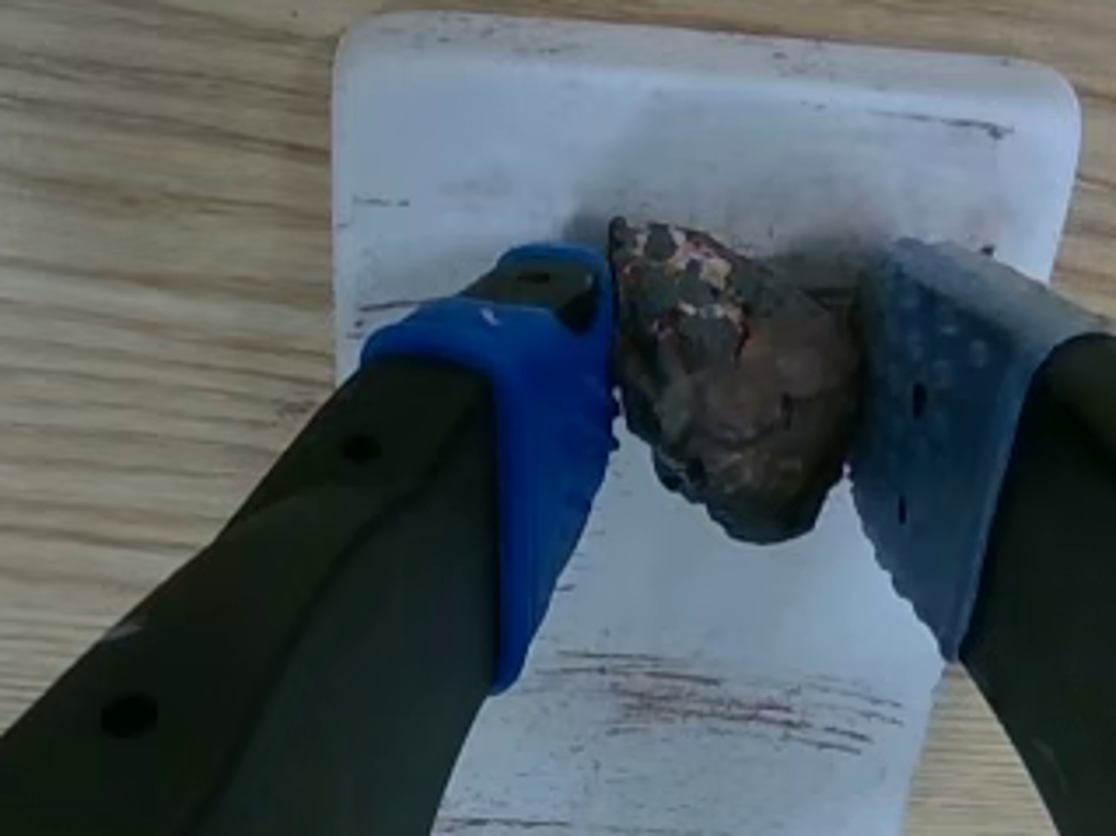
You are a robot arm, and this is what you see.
1. need width of the dark mineral at x=739, y=376
In mm, please. Answer in a sentence.
I'd put it at 23 millimetres.
